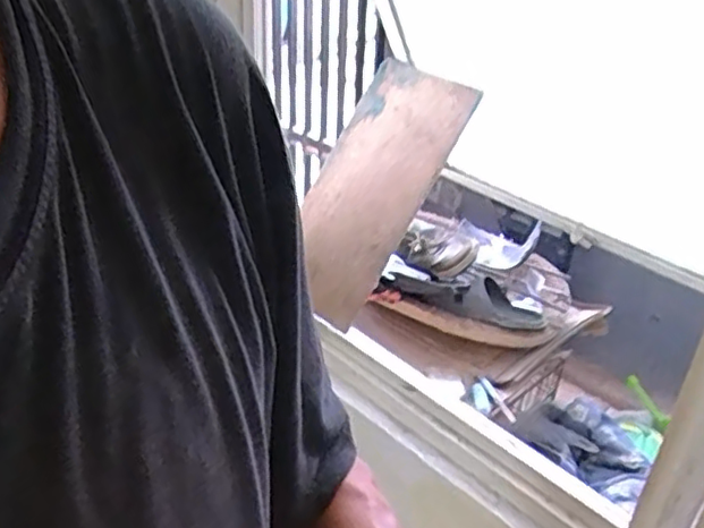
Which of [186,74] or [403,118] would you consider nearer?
[186,74]

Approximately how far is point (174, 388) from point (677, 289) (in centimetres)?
173.4

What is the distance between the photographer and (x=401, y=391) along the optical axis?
1.101 metres

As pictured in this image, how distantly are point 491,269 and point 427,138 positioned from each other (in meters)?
0.362

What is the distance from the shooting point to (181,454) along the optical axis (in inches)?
9.00

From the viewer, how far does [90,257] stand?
21.1 cm

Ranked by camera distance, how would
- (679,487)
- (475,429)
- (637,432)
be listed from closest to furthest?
(679,487) → (475,429) → (637,432)

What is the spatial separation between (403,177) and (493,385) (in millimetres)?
428

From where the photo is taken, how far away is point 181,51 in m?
0.254

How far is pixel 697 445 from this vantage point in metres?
0.747

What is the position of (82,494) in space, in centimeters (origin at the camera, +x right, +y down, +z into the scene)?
(-7.6, 6.5, 20.0)

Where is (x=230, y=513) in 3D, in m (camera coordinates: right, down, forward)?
(-0.043, 0.088, 0.249)

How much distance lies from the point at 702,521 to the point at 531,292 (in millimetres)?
708

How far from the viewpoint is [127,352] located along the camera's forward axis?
21.7 cm

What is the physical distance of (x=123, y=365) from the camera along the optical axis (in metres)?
0.216

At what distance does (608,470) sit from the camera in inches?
51.78

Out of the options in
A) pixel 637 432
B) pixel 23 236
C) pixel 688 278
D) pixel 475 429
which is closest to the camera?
pixel 23 236

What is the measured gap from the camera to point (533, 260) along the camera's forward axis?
1.514 meters

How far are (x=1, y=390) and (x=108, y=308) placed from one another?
3.9 centimetres

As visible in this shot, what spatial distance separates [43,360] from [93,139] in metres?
0.071

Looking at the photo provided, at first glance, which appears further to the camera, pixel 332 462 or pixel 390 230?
pixel 390 230

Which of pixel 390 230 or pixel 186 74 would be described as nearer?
pixel 186 74

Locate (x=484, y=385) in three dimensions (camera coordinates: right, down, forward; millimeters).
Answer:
(247, 227, 1321)
